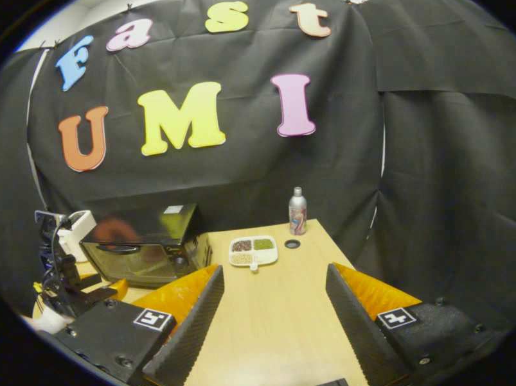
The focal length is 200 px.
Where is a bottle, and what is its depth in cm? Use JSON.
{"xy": [297, 207], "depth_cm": 69.7}
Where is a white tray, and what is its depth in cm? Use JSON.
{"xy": [245, 258], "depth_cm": 60.4}
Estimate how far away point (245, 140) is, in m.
0.77
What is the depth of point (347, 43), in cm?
66.4
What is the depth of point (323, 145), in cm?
81.9
